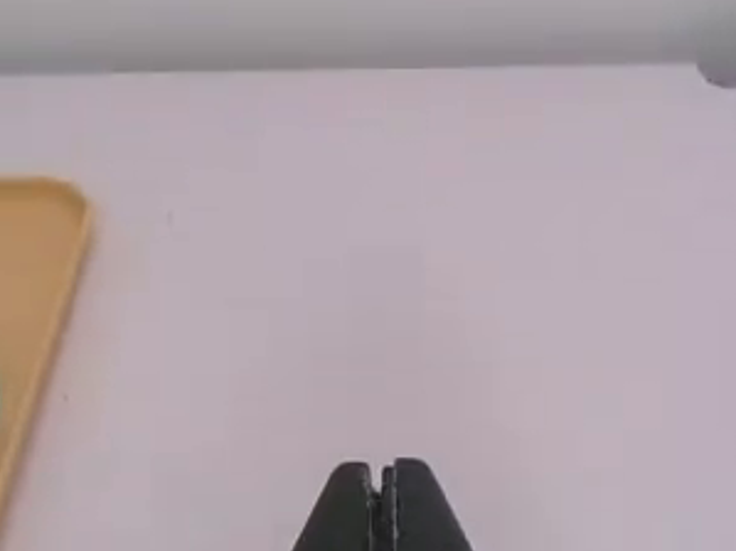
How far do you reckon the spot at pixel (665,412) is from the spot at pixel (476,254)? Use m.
0.108 meters
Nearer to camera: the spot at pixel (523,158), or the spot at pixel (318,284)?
The spot at pixel (318,284)
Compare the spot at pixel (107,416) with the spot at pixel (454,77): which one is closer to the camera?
The spot at pixel (107,416)
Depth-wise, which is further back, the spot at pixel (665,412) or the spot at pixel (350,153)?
The spot at pixel (350,153)
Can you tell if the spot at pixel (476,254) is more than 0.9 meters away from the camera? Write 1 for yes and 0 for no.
0
